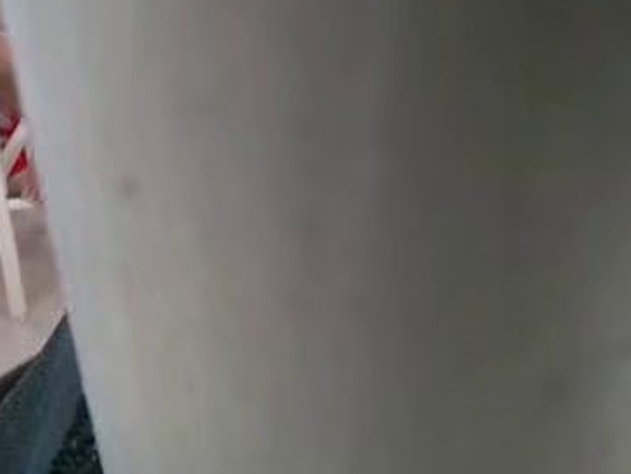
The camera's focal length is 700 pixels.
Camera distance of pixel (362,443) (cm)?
5.8
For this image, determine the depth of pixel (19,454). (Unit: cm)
6.3
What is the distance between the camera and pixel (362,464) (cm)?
5.9
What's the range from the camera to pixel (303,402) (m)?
0.056
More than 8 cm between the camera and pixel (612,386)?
no
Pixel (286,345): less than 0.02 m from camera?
no
